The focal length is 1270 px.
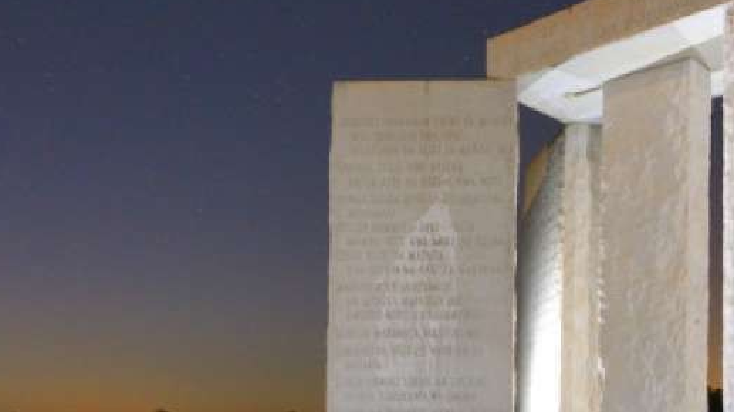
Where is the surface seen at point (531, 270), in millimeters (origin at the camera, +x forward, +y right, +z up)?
(14653, 1914, -750)

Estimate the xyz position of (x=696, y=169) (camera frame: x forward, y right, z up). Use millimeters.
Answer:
(10937, 2877, 316)

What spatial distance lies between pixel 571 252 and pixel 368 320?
2690 mm

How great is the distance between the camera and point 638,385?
11.1 meters

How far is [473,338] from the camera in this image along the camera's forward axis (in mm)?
11679

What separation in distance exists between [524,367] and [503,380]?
303 centimetres

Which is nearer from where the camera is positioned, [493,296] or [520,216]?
[493,296]

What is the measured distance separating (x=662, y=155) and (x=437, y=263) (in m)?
2.30

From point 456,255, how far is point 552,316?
2.30m

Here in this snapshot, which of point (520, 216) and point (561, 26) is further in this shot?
point (520, 216)

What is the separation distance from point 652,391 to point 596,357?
221cm

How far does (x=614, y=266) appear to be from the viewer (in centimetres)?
1146

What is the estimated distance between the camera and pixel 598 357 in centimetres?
1274

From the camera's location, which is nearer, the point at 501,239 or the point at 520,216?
the point at 501,239

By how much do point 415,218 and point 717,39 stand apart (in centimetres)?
323

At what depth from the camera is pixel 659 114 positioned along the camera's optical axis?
36.8ft

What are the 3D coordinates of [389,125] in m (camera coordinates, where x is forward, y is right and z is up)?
(12.09, 0.22, 0.76)

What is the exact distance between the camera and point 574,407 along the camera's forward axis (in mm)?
13202

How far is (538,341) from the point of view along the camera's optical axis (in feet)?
46.1

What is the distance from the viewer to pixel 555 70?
1176 centimetres

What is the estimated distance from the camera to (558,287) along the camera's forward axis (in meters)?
13.5
